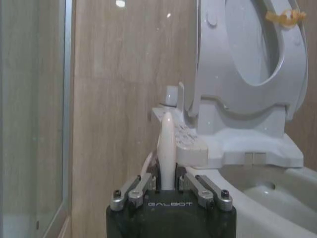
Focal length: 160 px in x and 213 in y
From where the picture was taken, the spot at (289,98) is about 51.6 cm away.
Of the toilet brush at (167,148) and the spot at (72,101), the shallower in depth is the toilet brush at (167,148).
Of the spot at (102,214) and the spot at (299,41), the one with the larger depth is the spot at (102,214).
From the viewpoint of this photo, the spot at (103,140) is 75.2 cm away.
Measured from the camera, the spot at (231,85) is 46.2 cm away.
